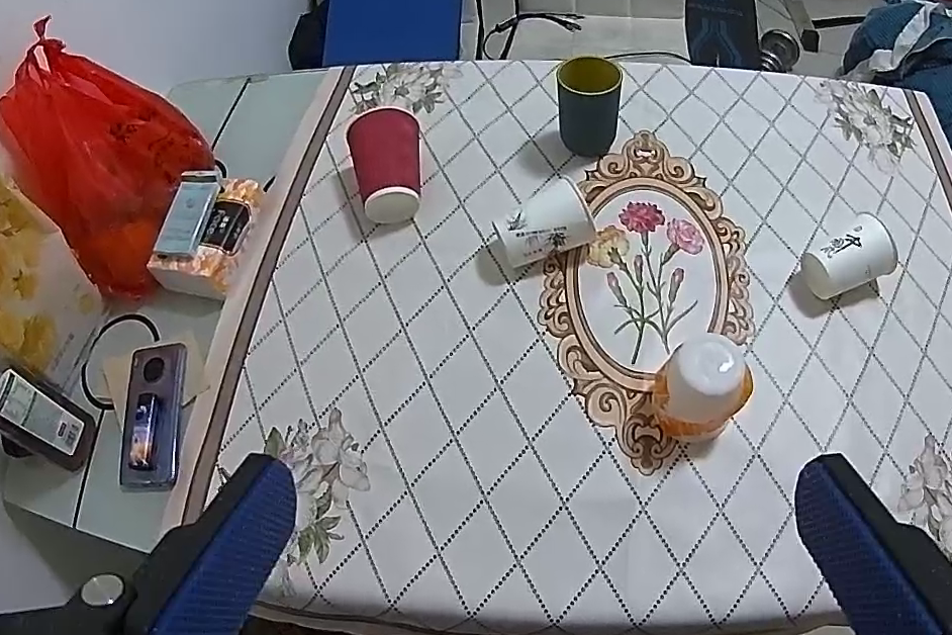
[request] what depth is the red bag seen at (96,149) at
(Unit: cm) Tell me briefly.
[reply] The distance from the camera to the red bag seen at (96,149) is 55.5 cm.
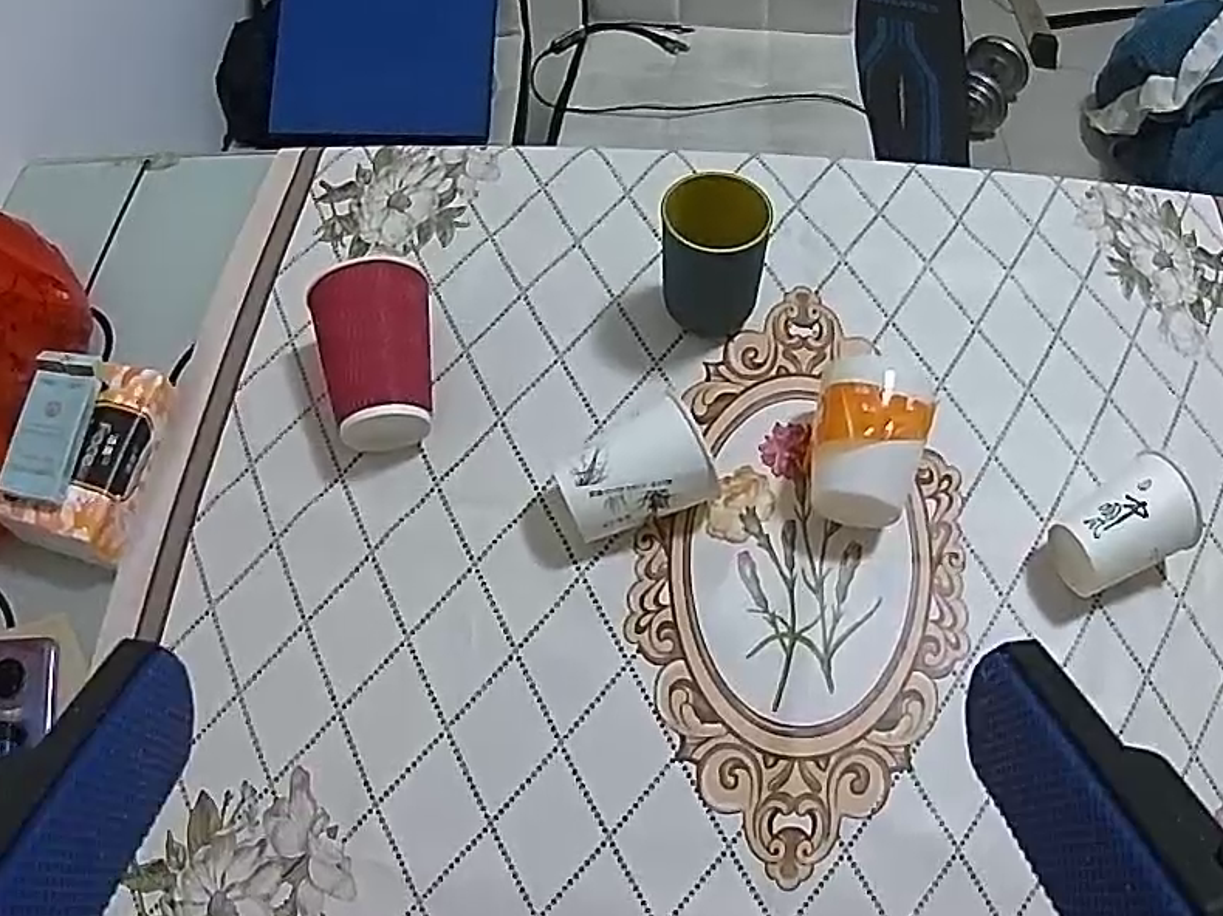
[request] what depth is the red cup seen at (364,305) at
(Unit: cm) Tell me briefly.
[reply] The distance from the camera to the red cup seen at (364,305) is 61.1 cm.
